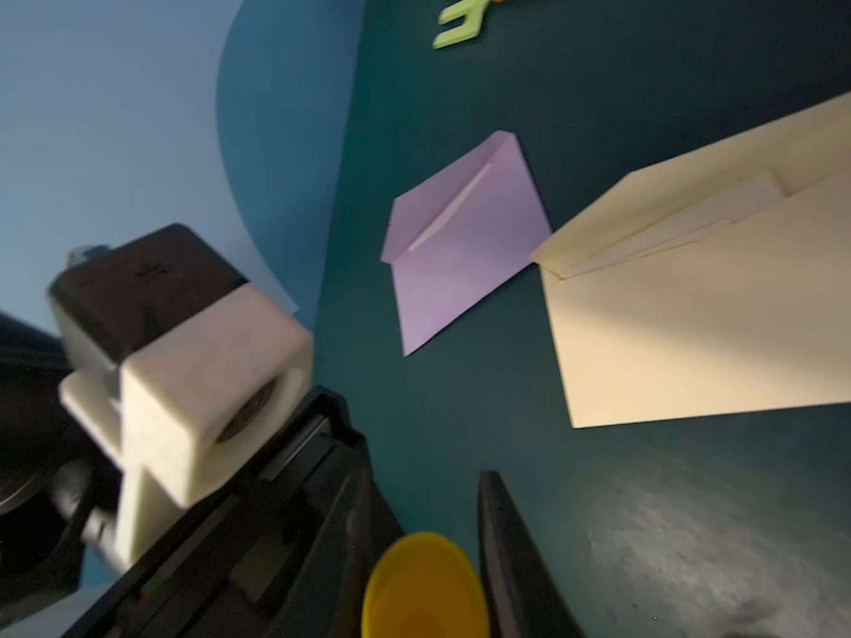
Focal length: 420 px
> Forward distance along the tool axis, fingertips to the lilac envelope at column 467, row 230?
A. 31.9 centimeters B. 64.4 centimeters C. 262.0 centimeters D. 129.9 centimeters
A. 31.9 centimeters
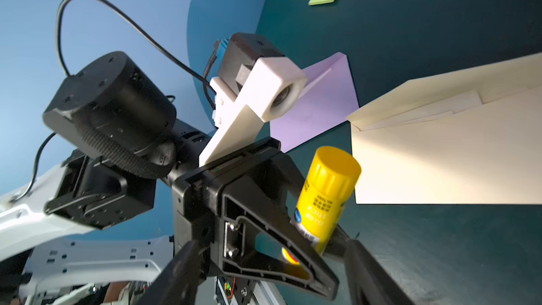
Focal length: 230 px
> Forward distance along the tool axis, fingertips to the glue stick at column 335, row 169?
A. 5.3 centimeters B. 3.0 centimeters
B. 3.0 centimeters
